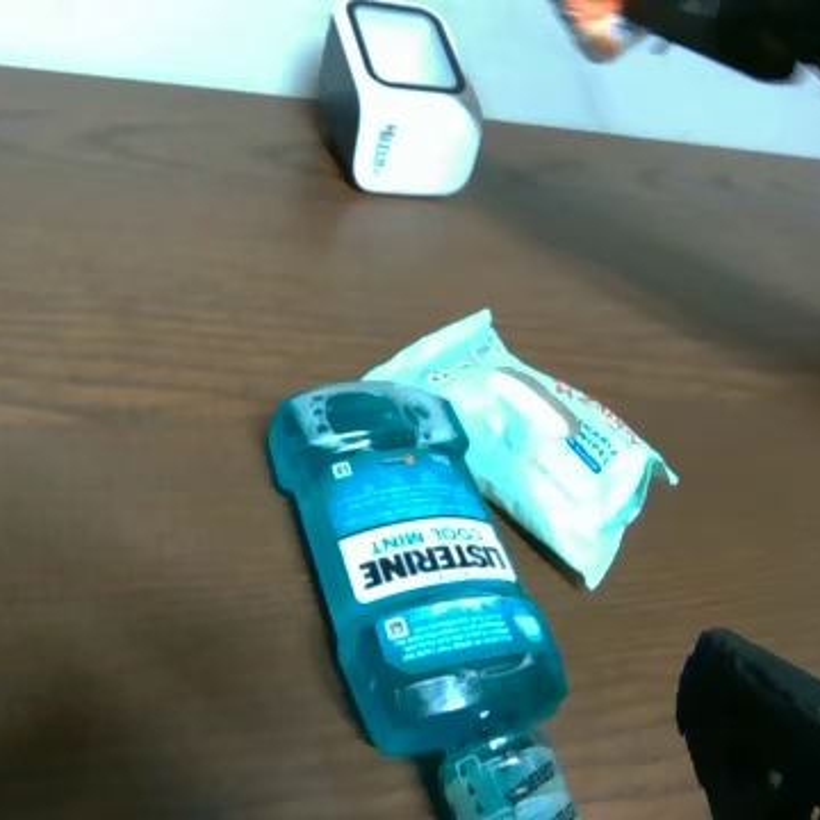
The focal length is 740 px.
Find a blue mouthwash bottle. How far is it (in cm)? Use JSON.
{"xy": [447, 652], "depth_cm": 21.1}
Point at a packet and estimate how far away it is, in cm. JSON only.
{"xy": [563, 465], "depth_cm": 28.7}
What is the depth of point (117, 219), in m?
0.403
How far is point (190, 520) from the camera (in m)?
0.272
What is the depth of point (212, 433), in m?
0.305
